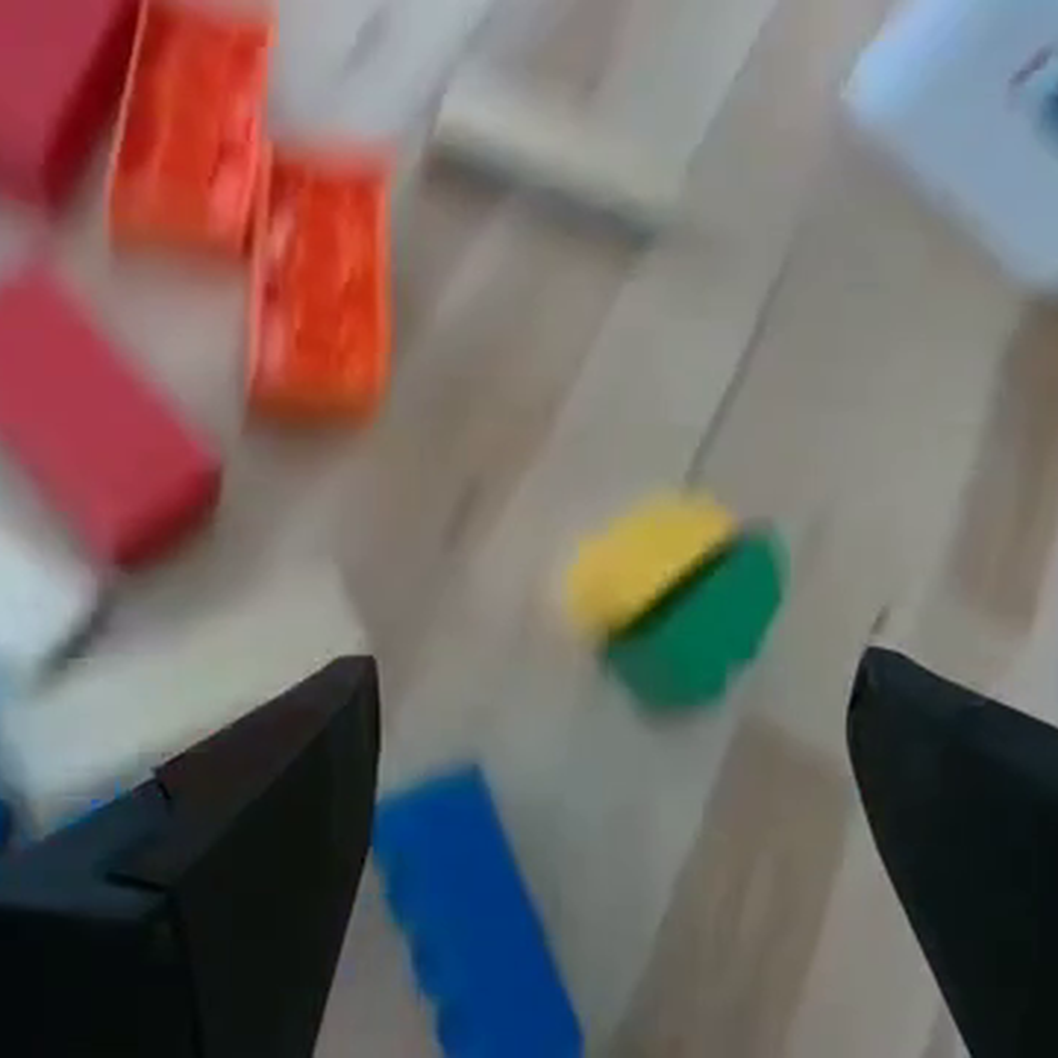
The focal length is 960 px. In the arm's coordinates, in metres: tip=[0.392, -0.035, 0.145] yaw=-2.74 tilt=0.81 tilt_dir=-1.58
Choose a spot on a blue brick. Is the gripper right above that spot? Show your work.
Blue brick: at (468, 900)
Where the gripper would land: (350, 811)
Offset right in the image: about 0.020 m
Offset up in the image: about -0.020 m
Image right, in the arm's axes = (cos(yaw), sin(yaw)) = (cos(-2.74), sin(-2.74)) = (-0.920, -0.391)
Image up, in the arm's axes = (-sin(yaw), cos(yaw)) = (0.391, -0.920)
Move = offset right * image right + offset up * image up = 0.020 * (-0.920, -0.391) + (-0.020) * (0.391, -0.920) = (-0.026, 0.011) m
Goal = tip + move = (0.392, -0.035) + (-0.026, 0.011) = (0.366, -0.024) m
Distance to move = sqrt((-0.026)^2 + 0.011^2) = 0.028 m
Lined up (within 0.02 m)? 0.028 >= 0.02, so no
